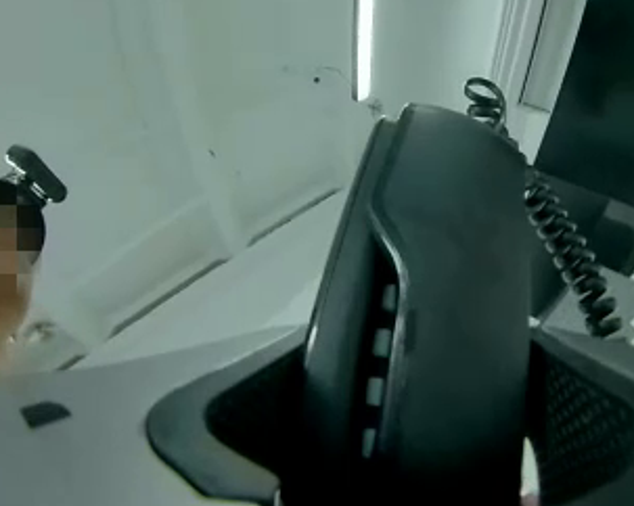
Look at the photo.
- Can you see whether the point at (467, 72) or the telephone at (440, 277) is farther from the camera?
- the point at (467, 72)
- What's the z-distance of the point at (557, 356) from the camera in m?
- about 0.07 m
- Range to the point at (199, 63) in m?
- about 2.03 m
- The point at (354, 258) or the point at (496, 26), farther from camera?
- the point at (496, 26)
- Checking: how far is the point at (542, 74) from the telephone at (440, 277) in m?
- about 3.89 m
- At what distance from the camera does the point at (542, 74) appear in m?
- about 2.48 m
- distance camera the point at (289, 162)
I need it in m.
- about 3.16 m
